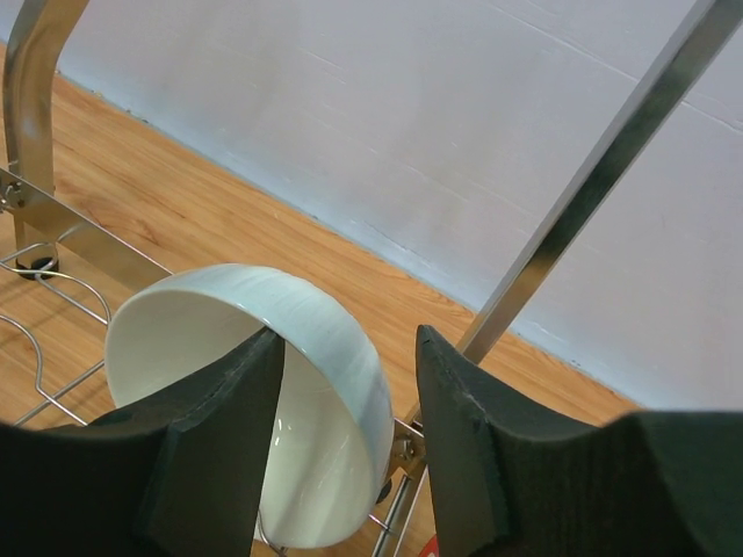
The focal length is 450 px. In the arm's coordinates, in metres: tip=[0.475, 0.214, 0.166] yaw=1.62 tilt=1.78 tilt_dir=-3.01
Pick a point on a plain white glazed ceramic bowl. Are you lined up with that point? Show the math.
Plain white glazed ceramic bowl: at (329, 455)
Spot straight below the gripper: (342, 346)
Offset right in the image ≈ 0.015 m (measured parallel to the ground, though from here the point appears left of the landing spot)
Offset up in the image ≈ -0.005 m
Image right, in the arm's axes = (cos(yaw), sin(yaw)) = (cos(1.62), sin(1.62)) = (-0.049, 0.999)
Image up, in the arm's axes = (-sin(yaw), cos(yaw)) = (-0.999, -0.049)
Move = offset right * image right + offset up * image up = 0.015 * (-0.049, 0.999) + (-0.005) * (-0.999, -0.049) = (0.004, 0.015) m
Goal = tip + move = (0.475, 0.214) + (0.004, 0.015) = (0.479, 0.229) m
Length of the move = sqrt(0.004^2 + 0.015^2) = 0.016 m
Lined up (within 0.02 m)? 0.016 < 0.02, so yes
